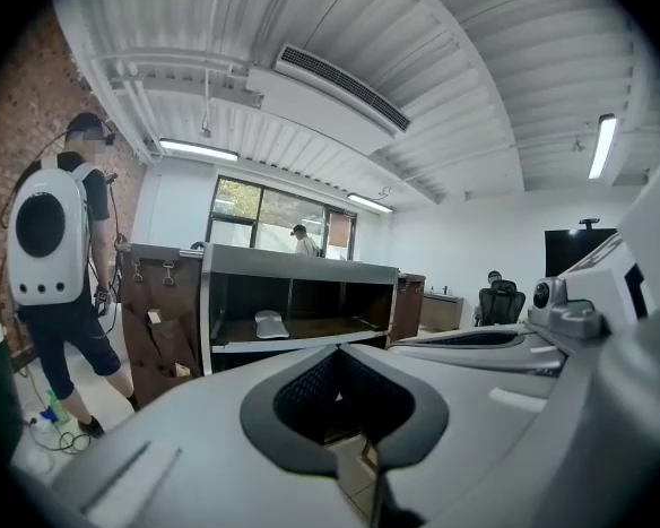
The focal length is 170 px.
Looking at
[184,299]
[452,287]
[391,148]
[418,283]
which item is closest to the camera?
[184,299]

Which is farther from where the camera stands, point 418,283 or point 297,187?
point 297,187

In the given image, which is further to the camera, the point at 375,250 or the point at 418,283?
the point at 375,250

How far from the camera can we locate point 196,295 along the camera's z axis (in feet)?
1.357

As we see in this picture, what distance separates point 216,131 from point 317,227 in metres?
2.783

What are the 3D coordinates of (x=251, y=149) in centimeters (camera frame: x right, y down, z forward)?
(-135.7, -195.6, 244.8)

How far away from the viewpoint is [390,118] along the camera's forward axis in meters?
1.298

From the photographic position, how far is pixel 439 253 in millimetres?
3211

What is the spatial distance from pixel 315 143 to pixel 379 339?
269.7 cm

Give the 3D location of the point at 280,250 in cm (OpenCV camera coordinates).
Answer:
(-105.8, -29.2, 357.6)

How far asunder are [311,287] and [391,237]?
12.654ft

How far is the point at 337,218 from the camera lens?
425.8 cm

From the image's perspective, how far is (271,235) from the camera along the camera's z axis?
3.465m

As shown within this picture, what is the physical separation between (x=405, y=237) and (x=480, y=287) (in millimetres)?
2069

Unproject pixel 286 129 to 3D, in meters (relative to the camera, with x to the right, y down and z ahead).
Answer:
(-0.618, -1.883, 1.976)

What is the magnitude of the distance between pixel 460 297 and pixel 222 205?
4930mm

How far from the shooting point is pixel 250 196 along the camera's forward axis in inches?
125.22

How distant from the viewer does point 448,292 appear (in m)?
2.949

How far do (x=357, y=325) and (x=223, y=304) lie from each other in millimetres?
701

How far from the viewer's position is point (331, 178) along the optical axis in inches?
130.52

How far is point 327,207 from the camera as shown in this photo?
4.089m

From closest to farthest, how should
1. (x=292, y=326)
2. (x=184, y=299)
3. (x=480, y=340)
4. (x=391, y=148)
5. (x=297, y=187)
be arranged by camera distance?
(x=480, y=340), (x=184, y=299), (x=292, y=326), (x=391, y=148), (x=297, y=187)

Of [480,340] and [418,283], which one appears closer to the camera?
[480,340]
